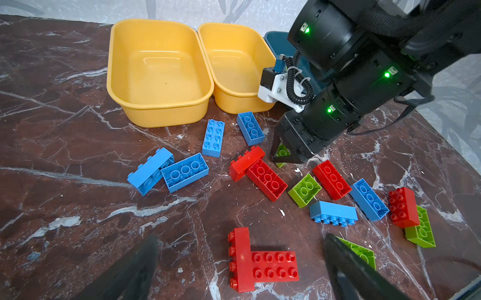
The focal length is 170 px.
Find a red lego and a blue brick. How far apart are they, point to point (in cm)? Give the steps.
Red lego: at (326, 173), depth ~ 31.5 cm
Blue brick: at (188, 170), depth ~ 26.6 cm
Gap in the image plane ~ 24.4 cm
Depth gap = 31.5 - 26.6 = 4.9 cm
Straight-line distance = sqrt(gap in the image plane**2 + depth gap**2) = sqrt(24.4**2 + 4.9**2) = 24.9 cm
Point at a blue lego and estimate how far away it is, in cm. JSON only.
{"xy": [144, 178], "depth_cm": 23.0}
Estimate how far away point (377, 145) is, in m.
0.417
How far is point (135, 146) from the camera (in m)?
0.284
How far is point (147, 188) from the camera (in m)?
0.252
